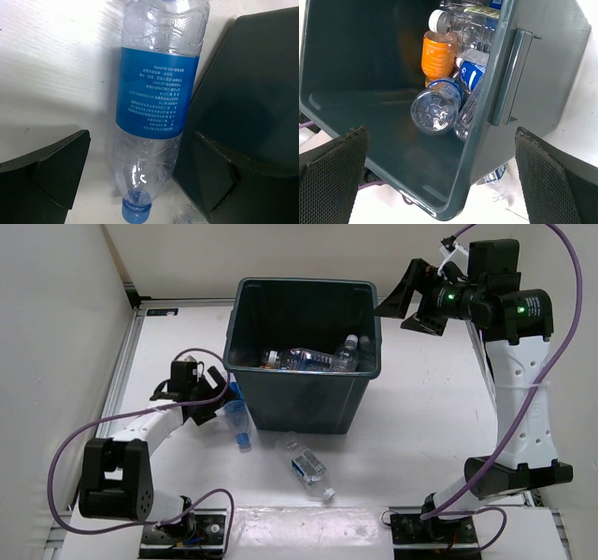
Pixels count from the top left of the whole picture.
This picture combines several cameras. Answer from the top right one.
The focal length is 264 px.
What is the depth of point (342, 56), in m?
0.41
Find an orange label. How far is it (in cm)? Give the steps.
Position in the image: (438, 58)
Edges: (422, 56), (453, 63)
Span in pixels = √((453 - 422)² + (63 - 56)²) = 32 px
True span ≈ 6.0 cm
Distance from the camera = focal length · true span / span in pixels = 264 · 6.0 / 32 = 49.5 cm
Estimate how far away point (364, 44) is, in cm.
43.4
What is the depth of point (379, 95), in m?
0.48
